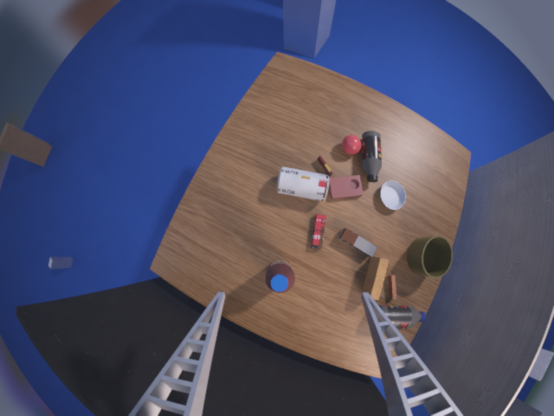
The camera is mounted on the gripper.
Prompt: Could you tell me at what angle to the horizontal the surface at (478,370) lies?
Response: Approx. 90 deg.

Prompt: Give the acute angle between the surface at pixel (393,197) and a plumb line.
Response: Approx. 90 deg.

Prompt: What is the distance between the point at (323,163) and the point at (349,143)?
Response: Approx. 0.09 meters.

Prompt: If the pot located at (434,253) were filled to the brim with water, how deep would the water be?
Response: Approx. 0.07 meters.

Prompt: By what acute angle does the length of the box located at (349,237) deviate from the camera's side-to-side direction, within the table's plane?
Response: Approx. 31 deg.

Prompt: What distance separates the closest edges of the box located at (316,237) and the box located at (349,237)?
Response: Approx. 0.04 meters.

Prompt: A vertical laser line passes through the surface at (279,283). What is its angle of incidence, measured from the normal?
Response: Approx. 0 deg.

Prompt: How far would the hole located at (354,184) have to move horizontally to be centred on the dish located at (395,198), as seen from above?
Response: Approx. 0.12 meters.

